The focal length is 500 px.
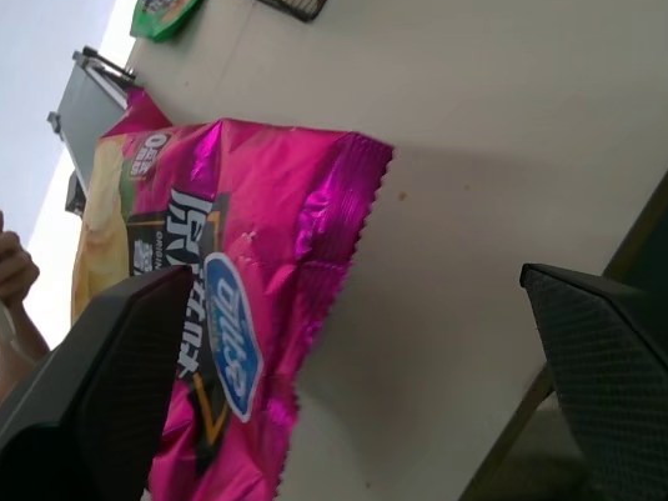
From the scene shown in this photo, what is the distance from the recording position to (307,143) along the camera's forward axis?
11.2 cm

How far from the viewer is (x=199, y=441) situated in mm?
150

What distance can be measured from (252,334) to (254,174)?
0.041 meters

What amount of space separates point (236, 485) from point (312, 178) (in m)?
0.086

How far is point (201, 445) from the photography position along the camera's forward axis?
0.489ft

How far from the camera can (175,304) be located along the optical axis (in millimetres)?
92

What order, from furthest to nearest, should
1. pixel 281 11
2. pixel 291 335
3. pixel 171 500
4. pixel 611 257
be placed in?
pixel 281 11
pixel 611 257
pixel 171 500
pixel 291 335

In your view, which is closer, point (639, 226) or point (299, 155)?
point (299, 155)

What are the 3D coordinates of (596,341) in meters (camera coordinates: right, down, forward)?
(0.042, 0.015, 0.080)

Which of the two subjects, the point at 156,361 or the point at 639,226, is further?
the point at 639,226

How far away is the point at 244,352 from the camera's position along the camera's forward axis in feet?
0.415

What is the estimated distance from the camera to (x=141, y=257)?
0.175m

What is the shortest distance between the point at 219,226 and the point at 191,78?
0.443m

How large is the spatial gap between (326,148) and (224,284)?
51 millimetres

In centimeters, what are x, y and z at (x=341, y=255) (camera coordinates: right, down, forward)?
(0.1, 0.1, 10.8)

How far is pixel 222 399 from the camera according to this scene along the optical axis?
145 mm

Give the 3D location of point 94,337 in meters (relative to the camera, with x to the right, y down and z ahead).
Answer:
(-0.033, 0.012, 0.067)

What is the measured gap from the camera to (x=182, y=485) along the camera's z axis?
0.147 meters

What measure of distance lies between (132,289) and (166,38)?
596 mm

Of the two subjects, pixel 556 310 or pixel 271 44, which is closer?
pixel 556 310

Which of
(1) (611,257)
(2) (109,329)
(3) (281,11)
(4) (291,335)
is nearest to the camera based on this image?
(2) (109,329)

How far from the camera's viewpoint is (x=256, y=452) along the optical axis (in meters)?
0.123
